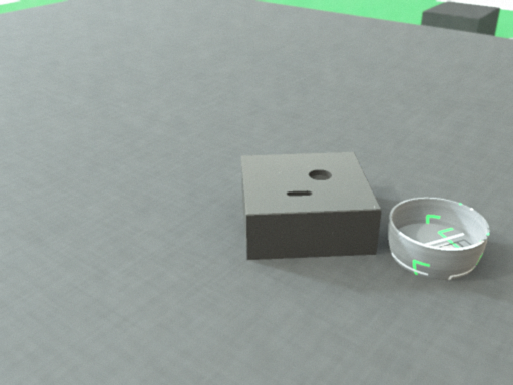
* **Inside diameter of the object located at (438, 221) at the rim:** 4.8 centimeters
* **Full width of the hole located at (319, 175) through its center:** 1.3 centimeters
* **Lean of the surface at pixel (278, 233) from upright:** 0°
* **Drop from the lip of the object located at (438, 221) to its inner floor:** 1.5 centimeters
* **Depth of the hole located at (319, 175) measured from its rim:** 0.4 centimeters
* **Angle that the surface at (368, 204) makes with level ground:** 1°
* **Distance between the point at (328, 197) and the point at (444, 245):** 6.7 centimeters
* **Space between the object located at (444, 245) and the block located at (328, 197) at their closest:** 0.5 centimeters
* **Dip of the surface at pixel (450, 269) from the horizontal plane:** 79°
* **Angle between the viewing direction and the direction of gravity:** 60°
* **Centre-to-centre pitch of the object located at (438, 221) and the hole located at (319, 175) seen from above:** 6.9 centimeters
